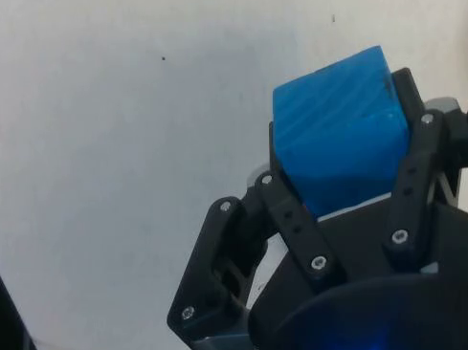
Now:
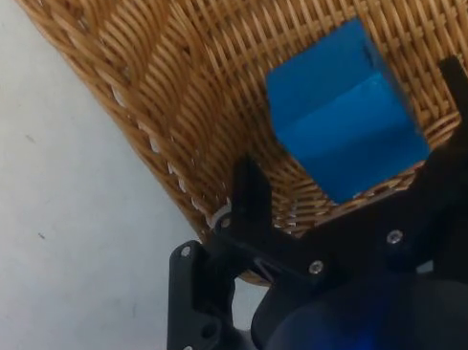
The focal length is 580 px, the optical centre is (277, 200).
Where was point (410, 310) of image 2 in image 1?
on the gripper
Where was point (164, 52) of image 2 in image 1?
out of view
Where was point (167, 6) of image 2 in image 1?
out of view
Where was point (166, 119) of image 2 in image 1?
out of view
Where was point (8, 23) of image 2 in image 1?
out of view
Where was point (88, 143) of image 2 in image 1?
out of view
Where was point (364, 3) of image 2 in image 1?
out of view
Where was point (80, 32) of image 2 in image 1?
out of view
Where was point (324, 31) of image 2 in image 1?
out of view
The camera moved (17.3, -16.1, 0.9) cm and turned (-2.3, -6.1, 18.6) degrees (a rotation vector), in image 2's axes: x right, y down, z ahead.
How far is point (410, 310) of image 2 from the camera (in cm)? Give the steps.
Match in image 1: it moves with the camera, so can't triangulate
Estimated depth ≈ 11.3 cm
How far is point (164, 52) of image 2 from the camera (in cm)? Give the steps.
Match in image 1: out of view, so can't triangulate
Estimated depth ≈ 24.9 cm
